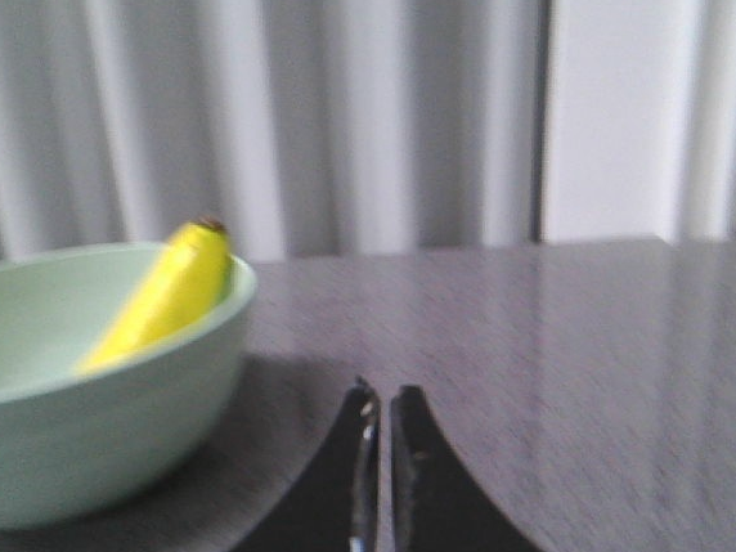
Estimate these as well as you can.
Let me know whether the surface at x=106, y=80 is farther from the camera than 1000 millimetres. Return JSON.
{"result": false}

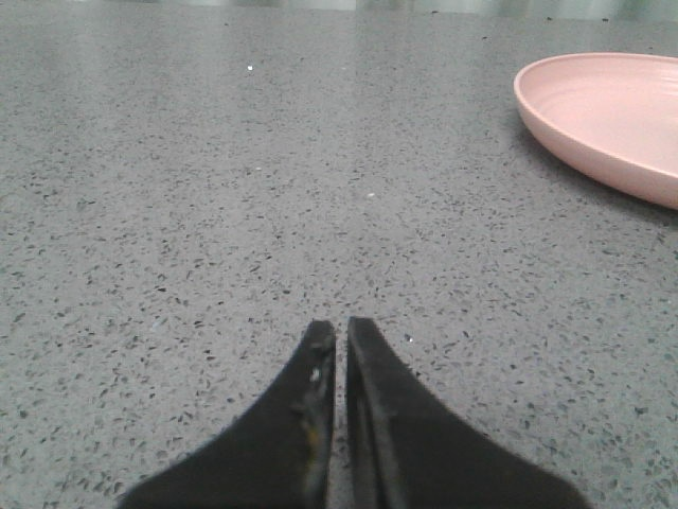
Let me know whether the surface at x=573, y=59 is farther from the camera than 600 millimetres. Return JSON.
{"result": false}

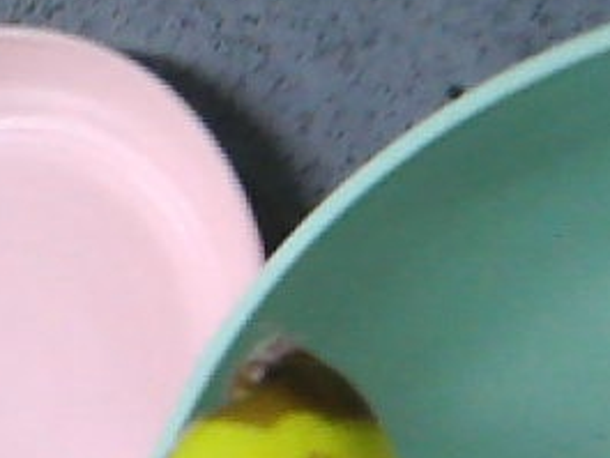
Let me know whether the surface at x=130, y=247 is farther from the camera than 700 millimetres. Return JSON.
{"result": false}

